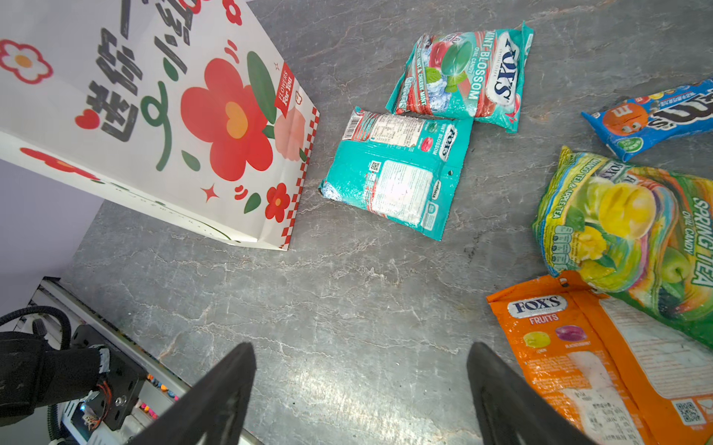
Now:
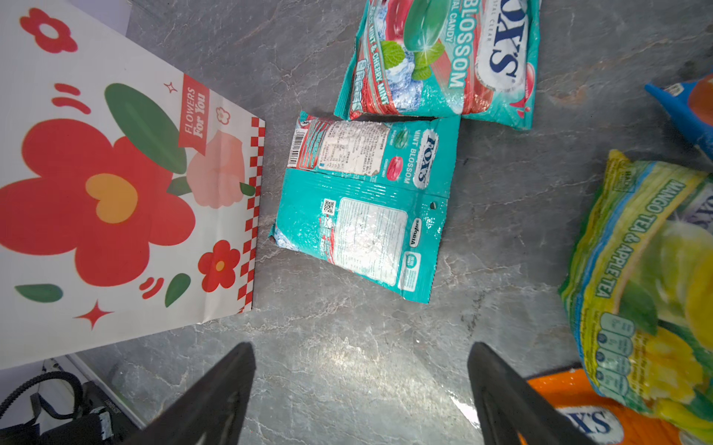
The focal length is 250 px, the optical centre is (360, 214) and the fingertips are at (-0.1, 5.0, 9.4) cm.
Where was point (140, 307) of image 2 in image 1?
[231, 203]
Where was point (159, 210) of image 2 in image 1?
[256, 141]
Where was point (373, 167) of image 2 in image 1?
[411, 142]
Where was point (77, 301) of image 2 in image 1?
[205, 177]
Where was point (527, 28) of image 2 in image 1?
[517, 74]
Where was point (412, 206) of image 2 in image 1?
[436, 170]
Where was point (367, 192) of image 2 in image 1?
[406, 157]
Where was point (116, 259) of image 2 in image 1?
[228, 162]
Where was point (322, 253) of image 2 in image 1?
[363, 200]
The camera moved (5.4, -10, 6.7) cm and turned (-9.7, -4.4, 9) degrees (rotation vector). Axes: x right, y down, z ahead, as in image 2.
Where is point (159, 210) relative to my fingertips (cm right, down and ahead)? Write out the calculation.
Match in image 1: (256, 141)
Lens distortion: small
With the camera's turn undone = (256, 141) rotated by (9.7, 4.4, -9) degrees = (259, 112)
Shift in x = 259 - 159 = 100 px
Pixels from centre = 259 - 360 = -101 px
Depth = (focal length * move right - pixels from centre * move ahead) / shift = (250 * 5.4 - (-101) * 6.7) / 100 = (1350 - (-676.7)) / 100 = 2026.7 / 100 = 20.3 cm
Right of the camera = (x - centre x) * depth / focal length = (159 - 360) * 20.3 / 250 = -16.3 cm
Down from the camera = (y - centre y) * depth / focal length = (210 - 214) * 20.3 / 250 = -0.3 cm
Offset = (right, down, depth) - fingertips = (-16.3, -0.3, 20.3) - (-0.1, 5.0, 9.4) = (-16.2, -5.3, 10.9) cm
Is that point where the fingertips would close? no
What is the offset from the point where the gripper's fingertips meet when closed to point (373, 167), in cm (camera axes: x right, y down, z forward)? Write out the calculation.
Match in image 1: (411, 142)
Lens distortion: small
With the camera's turn undone = (411, 142) rotated by (9.7, 4.4, -9) degrees = (419, 82)
Shift in y = 82 - 167 = -85 px
Pixels from centre = 82 - 214 = -132 px
Depth = (focal length * move down - pixels from centre * move ahead) / shift = (250 * (-10) - (-132) * 6.7) / (-85) = (-2500 - (-884.4)) / (-85) = -1615.6 / (-85) = 19.0 cm
Right of the camera: about 1.0 cm
Down from the camera: about -3.4 cm
Offset = (right, down, depth) - fingertips = (1.0, -3.4, 19.0) - (-0.1, 5.0, 9.4) = (1.1, -8.4, 9.6) cm
Is that point where the fingertips would close? no
